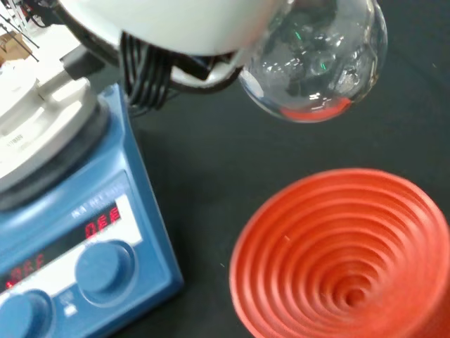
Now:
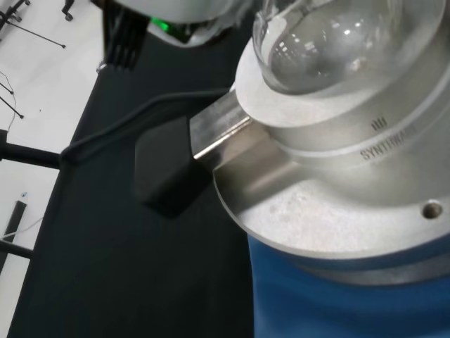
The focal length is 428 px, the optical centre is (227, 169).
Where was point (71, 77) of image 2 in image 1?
out of view
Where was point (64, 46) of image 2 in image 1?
out of view
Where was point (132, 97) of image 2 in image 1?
out of view
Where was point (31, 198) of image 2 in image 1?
out of view
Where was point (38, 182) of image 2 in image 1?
out of view
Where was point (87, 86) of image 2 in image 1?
out of view
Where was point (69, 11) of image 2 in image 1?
out of view
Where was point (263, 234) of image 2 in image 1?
out of view
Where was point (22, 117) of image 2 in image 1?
out of view
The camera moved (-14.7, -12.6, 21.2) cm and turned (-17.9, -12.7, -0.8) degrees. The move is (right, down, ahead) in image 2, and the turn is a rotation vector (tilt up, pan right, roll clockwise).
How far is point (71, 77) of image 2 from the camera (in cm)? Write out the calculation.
Same point in image 1: out of view, so can't triangulate
Depth by eye: about 303.5 cm
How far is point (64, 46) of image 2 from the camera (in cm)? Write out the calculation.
Same point in image 1: out of view, so can't triangulate
Depth by eye: about 350.5 cm
